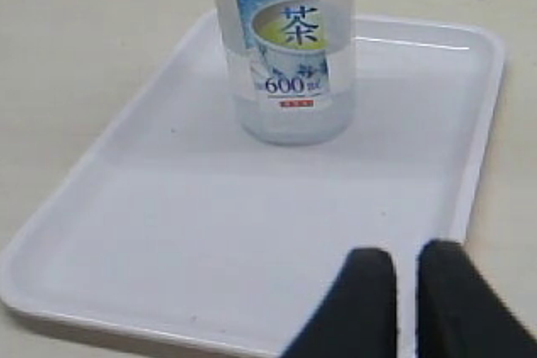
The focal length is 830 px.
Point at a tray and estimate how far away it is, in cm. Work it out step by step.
Pixel: (188, 233)
Endpoints: (93, 145), (470, 212)
Apparent size = √((470 - 93)² + (212 - 145)²) = 383 px
Real size ≈ 19.9 cm
Distance from the camera = focal length · real size / apparent size = 830 · 19.9 / 383 = 43.1 cm
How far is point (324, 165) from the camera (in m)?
0.44
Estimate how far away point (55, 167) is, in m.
0.44
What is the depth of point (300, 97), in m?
0.43
